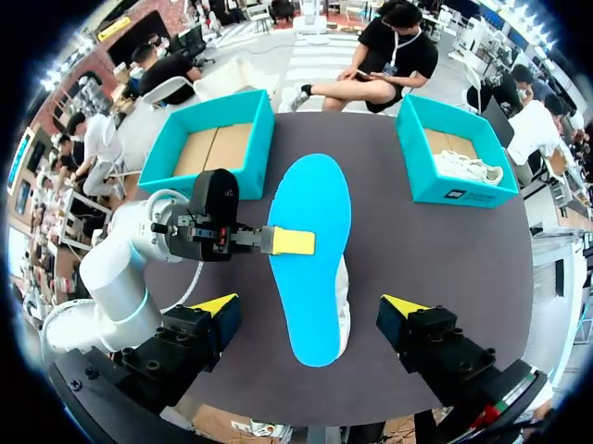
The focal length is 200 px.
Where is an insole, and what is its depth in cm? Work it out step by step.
Pixel: (311, 199)
Endpoints: (268, 256), (339, 262)
Apparent size = √((339 − 268)² + (262 − 256)²) = 71 px
Physical size ≈ 7.2 cm
Depth = focal length × physical size / apparent size = 200 × 7.2 / 71 = 20.3 cm
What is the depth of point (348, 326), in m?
0.372
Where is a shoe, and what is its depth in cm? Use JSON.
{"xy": [451, 164], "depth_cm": 41.3}
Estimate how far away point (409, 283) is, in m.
0.424
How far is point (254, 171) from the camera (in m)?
0.430
